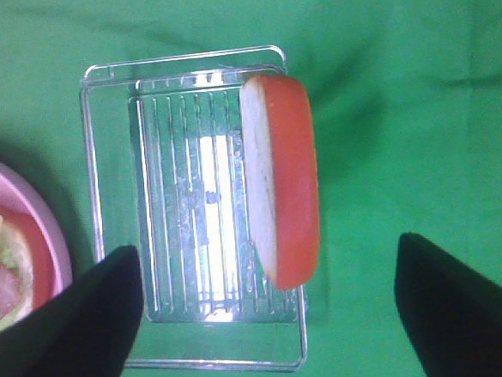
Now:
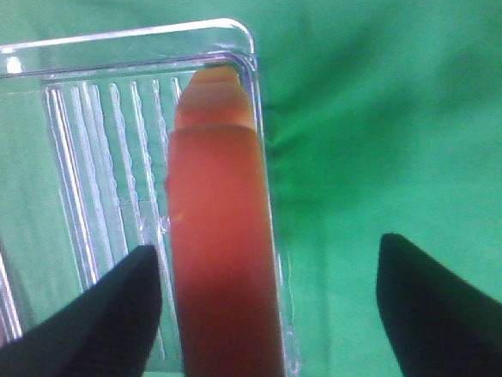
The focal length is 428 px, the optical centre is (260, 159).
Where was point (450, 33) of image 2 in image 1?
[402, 63]
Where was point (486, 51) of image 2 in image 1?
[424, 73]
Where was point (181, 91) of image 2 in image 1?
[228, 100]
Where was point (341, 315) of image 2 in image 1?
[336, 262]
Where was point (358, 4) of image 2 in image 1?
[344, 45]
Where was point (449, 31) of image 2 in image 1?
[401, 61]
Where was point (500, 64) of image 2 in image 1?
[434, 82]
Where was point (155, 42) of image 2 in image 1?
[212, 68]
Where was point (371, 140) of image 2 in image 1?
[355, 132]
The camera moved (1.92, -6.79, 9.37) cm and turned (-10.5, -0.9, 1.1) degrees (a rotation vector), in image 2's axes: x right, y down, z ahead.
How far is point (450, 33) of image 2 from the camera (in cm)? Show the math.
Same point in image 1: (402, 63)
Lens distortion: small
Without the rotation = (402, 63) rotated by (10.5, 0.9, -1.1) degrees = (416, -28)
Disparity in y = -28 - 33 = -61 px
Pixels from centre = -28 - 159 = -187 px
Depth = (focal length · move down - pixels from centre · move ahead) / disparity = (428 · (-6.79) - (-187) · 9.37) / (-61) = (-2906.12 - (-1752.19)) / (-61) = -1153.93 / (-61) = 18.9 cm
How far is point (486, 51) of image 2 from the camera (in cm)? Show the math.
Same point in image 1: (424, 73)
Lens distortion: small
Without the rotation = (424, 73) rotated by (10.5, 0.9, -1.1) degrees = (439, -17)
Disparity in y = -17 - 51 = -68 px
Pixels from centre = -17 - 159 = -176 px
Depth = (focal length · move down - pixels from centre · move ahead) / disparity = (428 · (-6.79) - (-176) · 9.37) / (-68) = (-2906.12 - (-1649.12)) / (-68) = -1257 / (-68) = 18.5 cm
